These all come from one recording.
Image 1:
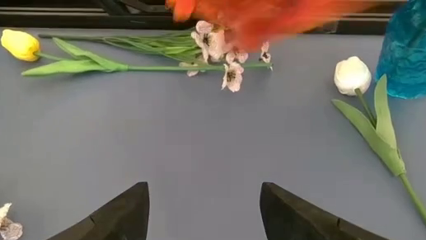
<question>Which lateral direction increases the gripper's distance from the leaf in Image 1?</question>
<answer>left</answer>
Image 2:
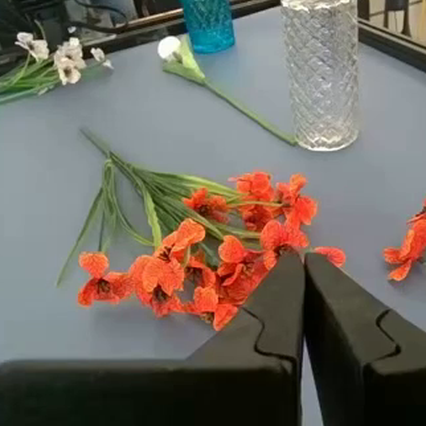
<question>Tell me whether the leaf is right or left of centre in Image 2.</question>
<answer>left</answer>
